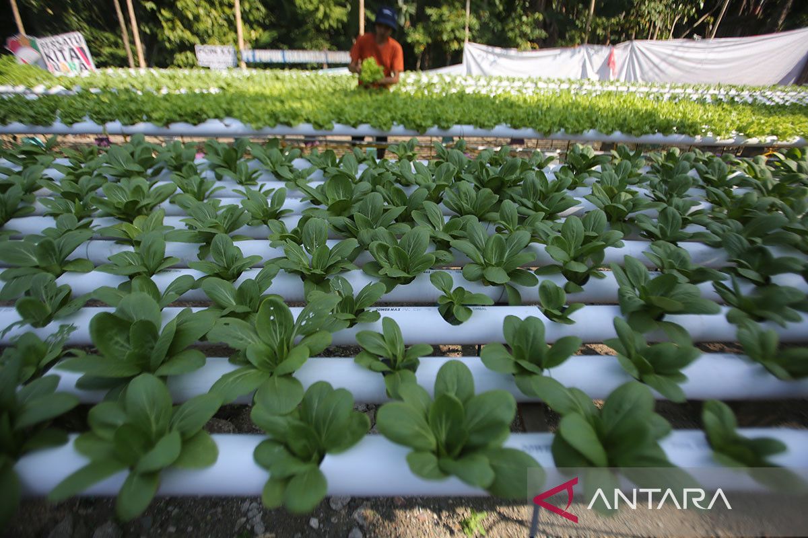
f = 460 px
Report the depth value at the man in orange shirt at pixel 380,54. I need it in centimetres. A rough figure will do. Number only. 398
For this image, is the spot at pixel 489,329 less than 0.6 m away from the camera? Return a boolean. False
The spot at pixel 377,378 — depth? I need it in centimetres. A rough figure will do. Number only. 128
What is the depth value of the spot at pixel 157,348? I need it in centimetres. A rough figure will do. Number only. 120
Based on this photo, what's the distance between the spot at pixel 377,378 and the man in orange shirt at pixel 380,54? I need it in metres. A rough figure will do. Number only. 3.47
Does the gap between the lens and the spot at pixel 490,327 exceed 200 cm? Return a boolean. False
